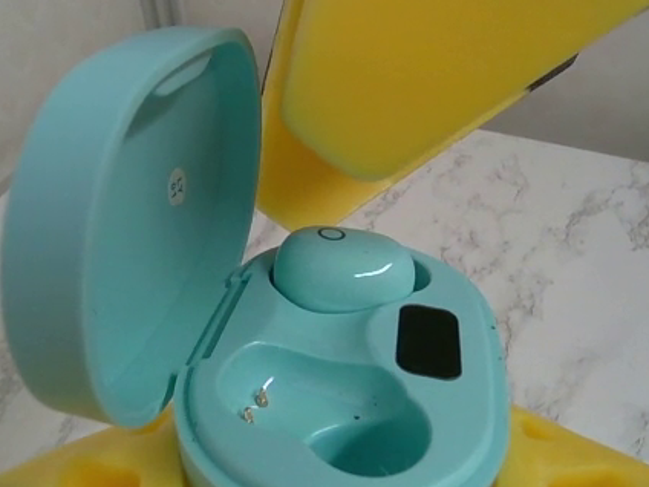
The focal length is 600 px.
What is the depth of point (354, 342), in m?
0.08
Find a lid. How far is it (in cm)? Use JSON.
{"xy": [130, 207], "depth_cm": 7.2}
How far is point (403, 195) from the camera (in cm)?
57.0
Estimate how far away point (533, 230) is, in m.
0.53
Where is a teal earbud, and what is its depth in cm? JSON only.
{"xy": [331, 270], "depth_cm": 8.8}
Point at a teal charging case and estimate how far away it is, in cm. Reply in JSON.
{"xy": [342, 437], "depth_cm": 7.2}
